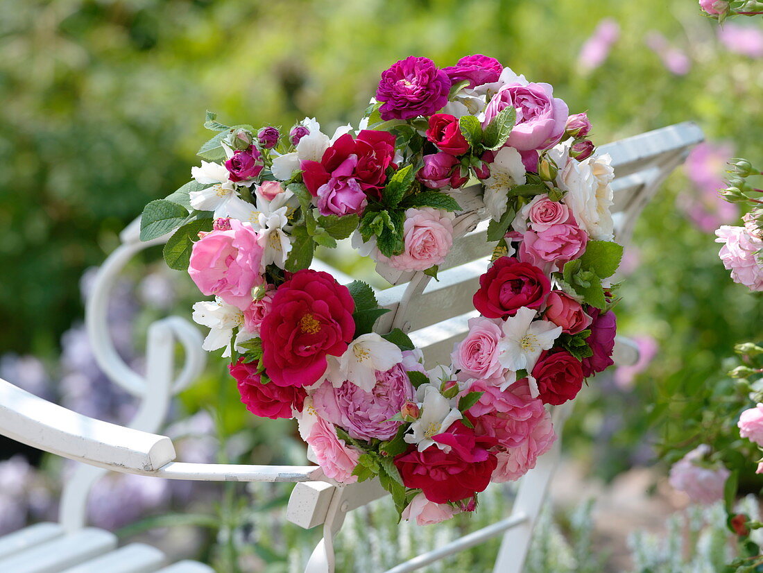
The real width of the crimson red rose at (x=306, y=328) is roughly 62 mm.
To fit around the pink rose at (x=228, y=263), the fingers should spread 61 mm.
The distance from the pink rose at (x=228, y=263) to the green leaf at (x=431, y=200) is 163 mm.
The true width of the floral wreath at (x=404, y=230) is 374 mm.
